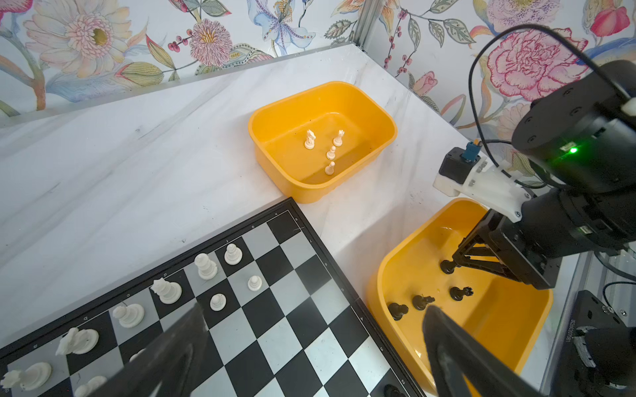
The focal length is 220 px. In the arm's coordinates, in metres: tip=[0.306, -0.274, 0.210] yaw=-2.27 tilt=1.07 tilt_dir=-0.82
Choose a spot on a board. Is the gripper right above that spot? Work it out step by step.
Board: at (275, 327)
Going straight down, the gripper lands at: (278, 341)
Gap right in the picture ≈ -0.004 m
Gap up in the picture ≈ 0.012 m
Picture right, in the arm's axes = (cos(yaw), sin(yaw)) = (cos(-2.27), sin(-2.27)) = (-0.644, -0.765)
Picture up, in the arm's axes = (-sin(yaw), cos(yaw)) = (0.765, -0.644)
Move = gap right × picture right + gap up × picture up = -0.004 × (-0.644, -0.765) + 0.012 × (0.765, -0.644) = (0.012, -0.005) m
New position = tip + move = (0.306, -0.274) + (0.012, -0.005) = (0.318, -0.279) m
Length of the move = √(0.012² + (-0.005)²) = 0.013 m
Lined up (within 0.02 m)? 0.013 < 0.02, so yes
